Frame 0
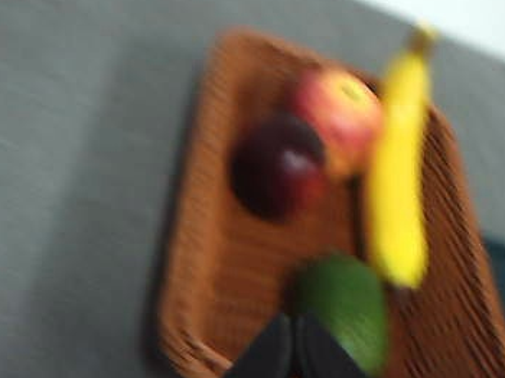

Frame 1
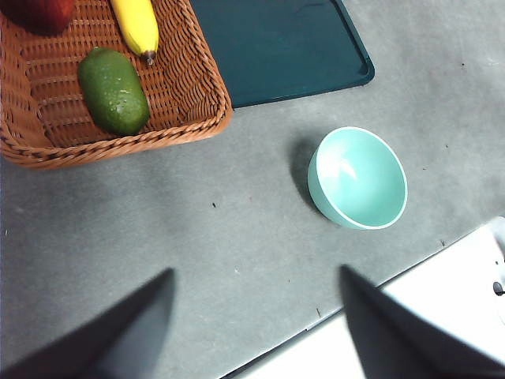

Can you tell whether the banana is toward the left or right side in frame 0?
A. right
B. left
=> A.
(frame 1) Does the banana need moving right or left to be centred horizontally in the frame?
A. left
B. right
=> B.
